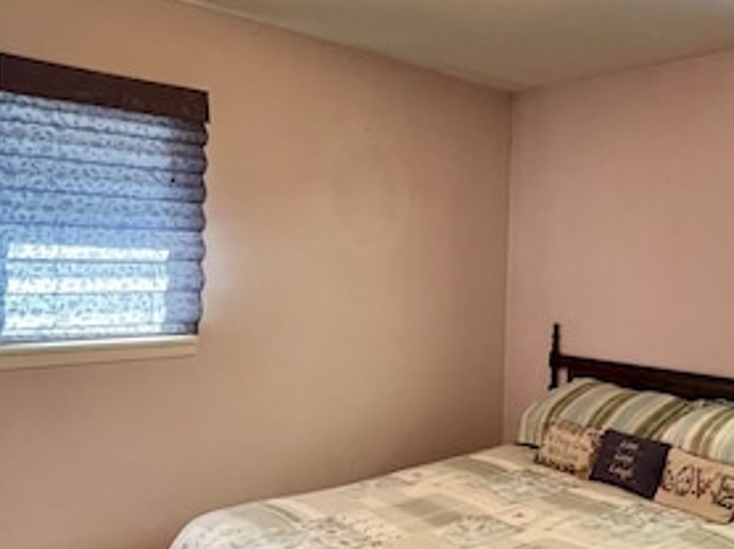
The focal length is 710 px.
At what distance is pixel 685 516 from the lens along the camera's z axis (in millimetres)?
2234

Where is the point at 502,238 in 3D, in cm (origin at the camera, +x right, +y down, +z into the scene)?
(79, -20, 388)

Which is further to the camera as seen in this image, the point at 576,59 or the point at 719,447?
the point at 576,59

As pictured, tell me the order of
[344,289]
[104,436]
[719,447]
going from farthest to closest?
[344,289]
[104,436]
[719,447]

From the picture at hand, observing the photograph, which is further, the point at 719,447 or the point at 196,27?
the point at 196,27

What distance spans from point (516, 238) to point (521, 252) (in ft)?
0.28

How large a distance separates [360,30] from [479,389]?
6.36ft

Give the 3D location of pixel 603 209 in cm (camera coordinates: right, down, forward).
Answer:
(119, -32, 333)

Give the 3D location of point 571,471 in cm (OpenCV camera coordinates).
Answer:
(84, 80, 275)

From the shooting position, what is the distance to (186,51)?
2886 mm

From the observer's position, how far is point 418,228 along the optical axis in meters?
3.54

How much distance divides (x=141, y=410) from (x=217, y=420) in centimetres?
30

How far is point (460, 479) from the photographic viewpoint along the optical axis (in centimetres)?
274

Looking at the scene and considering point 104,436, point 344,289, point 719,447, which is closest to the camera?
point 719,447

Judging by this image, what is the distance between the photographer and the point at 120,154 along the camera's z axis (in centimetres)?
278

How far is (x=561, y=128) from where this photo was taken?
3576 mm

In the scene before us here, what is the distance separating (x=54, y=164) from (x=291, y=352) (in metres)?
1.14

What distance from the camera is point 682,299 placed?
294 centimetres

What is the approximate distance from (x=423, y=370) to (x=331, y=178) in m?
1.08

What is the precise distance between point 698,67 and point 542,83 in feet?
2.93

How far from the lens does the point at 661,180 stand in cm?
304

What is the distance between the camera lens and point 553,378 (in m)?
3.59

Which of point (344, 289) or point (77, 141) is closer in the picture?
point (77, 141)
